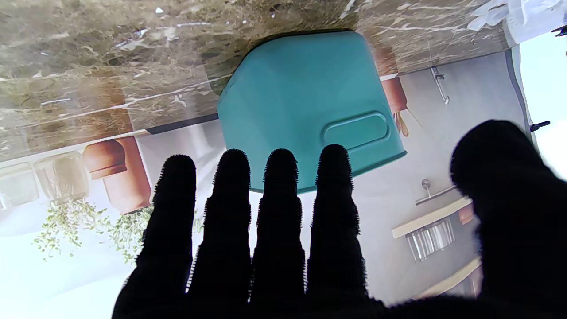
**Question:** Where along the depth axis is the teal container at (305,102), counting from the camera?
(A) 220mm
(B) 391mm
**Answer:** A

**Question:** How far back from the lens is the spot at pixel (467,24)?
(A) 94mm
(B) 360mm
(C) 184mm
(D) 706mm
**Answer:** B

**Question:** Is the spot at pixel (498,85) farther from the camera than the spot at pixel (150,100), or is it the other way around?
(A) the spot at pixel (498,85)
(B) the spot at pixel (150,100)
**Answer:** A

